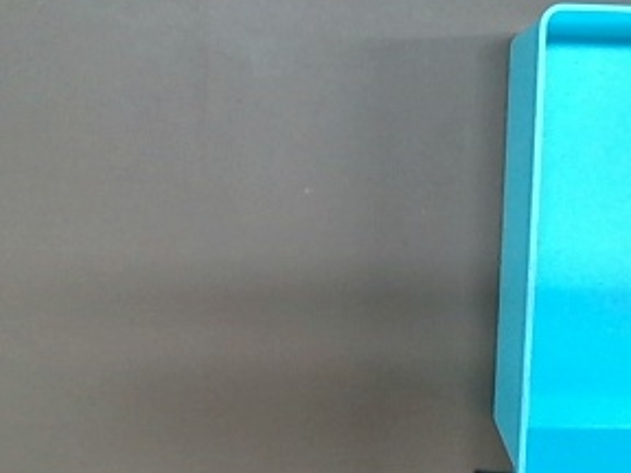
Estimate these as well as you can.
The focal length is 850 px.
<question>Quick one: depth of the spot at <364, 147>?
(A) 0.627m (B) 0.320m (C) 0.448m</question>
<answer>(A) 0.627m</answer>
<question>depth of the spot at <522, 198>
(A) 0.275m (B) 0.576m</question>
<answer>(B) 0.576m</answer>
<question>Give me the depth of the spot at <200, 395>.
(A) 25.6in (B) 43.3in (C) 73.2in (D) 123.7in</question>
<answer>(A) 25.6in</answer>
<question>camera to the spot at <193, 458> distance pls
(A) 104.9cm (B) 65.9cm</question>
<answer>(B) 65.9cm</answer>
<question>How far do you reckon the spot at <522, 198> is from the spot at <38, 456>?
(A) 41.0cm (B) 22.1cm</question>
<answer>(A) 41.0cm</answer>
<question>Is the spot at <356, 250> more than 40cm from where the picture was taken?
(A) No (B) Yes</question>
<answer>(B) Yes</answer>
